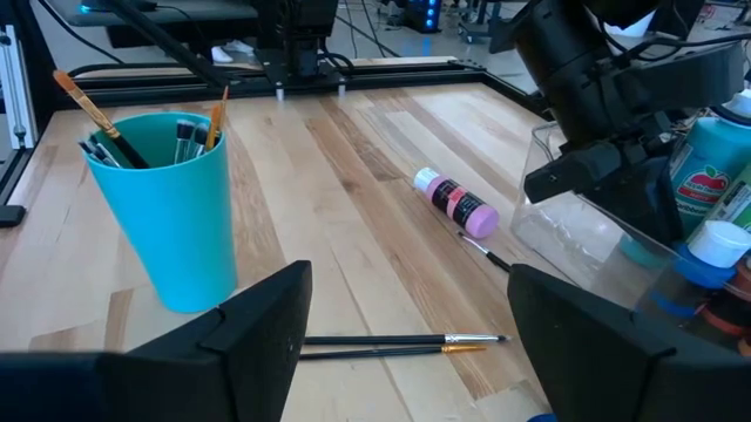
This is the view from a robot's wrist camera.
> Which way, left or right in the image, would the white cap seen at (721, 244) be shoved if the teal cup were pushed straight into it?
right
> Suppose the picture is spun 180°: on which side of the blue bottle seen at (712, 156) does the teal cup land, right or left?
right
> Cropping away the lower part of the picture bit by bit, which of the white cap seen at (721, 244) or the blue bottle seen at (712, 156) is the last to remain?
the blue bottle
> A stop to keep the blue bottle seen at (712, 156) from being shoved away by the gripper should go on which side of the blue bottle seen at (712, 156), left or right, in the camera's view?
right
